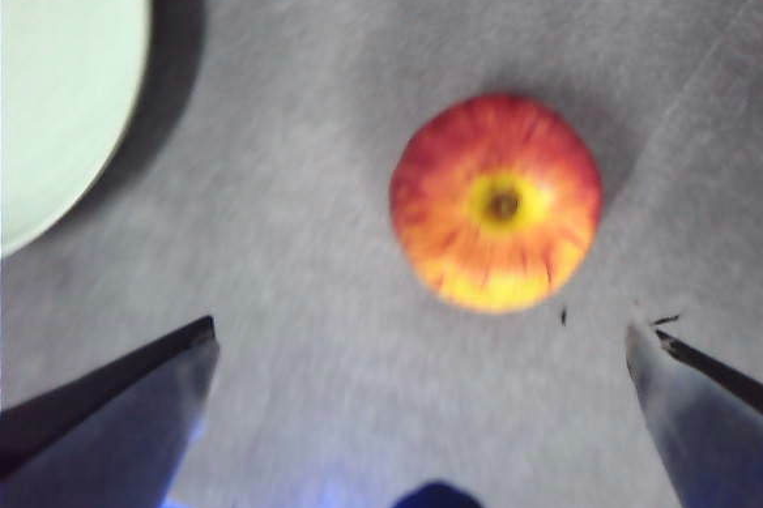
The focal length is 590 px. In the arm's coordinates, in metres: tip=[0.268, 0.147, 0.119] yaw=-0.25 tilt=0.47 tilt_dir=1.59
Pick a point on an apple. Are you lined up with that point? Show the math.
Apple: pixel (494, 190)
Where the gripper would land: (461, 304)
Error right in the picture ~ 0.014 m
Error up in the picture ~ 0.040 m
Picture right, in the arm's axes = (cos(yaw), sin(yaw)) = (cos(-0.25), sin(-0.25)) = (0.969, -0.247)
Picture up, in the arm's axes = (-sin(yaw), cos(yaw)) = (0.247, 0.969)
Move = error right * picture right + error up * picture up = 0.014 * (0.969, -0.247) + 0.040 * (0.247, 0.969) = (0.023, 0.035) m
New position = tip + move = (0.268, 0.147) + (0.023, 0.035) = (0.291, 0.182) m
Length of the move = sqrt(0.023**2 + 0.035**2) = 0.042 m
Lined up (within 0.02 m)? 0.042 >= 0.02, so no
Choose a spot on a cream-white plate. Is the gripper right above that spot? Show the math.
Cream-white plate: pixel (76, 0)
Where the gripper would land: (461, 304)
Error right in the picture ~ -0.173 m
Error up in the picture ~ 0.132 m
Picture right, in the arm's axes = (cos(yaw), sin(yaw)) = (cos(-0.25), sin(-0.25)) = (0.969, -0.247)
Picture up, in the arm's axes = (-sin(yaw), cos(yaw)) = (0.247, 0.969)
Move = error right * picture right + error up * picture up = -0.173 * (0.969, -0.247) + 0.132 * (0.247, 0.969) = (-0.135, 0.171) m
New position = tip + move = (0.268, 0.147) + (-0.135, 0.171) = (0.133, 0.318) m
Length of the move = sqrt((-0.135)**2 + 0.171**2) = 0.218 m
Lined up (within 0.02 m)? 0.218 >= 0.02, so no
